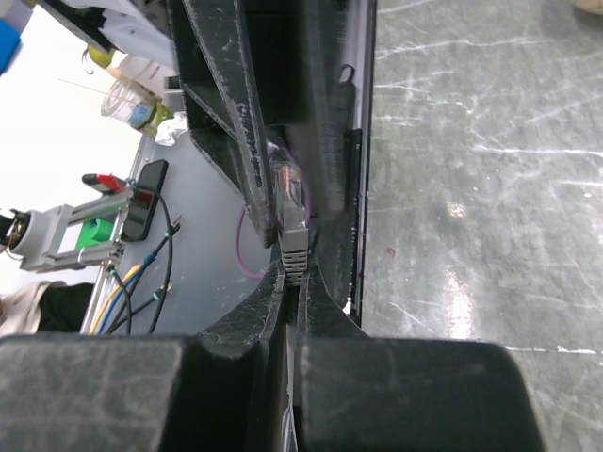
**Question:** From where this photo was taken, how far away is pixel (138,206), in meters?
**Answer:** 0.722m

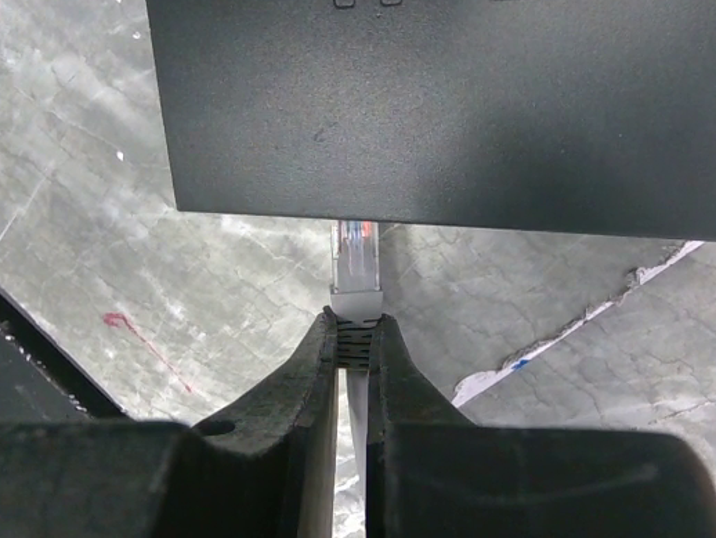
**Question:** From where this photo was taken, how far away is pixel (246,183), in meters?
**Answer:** 0.124m

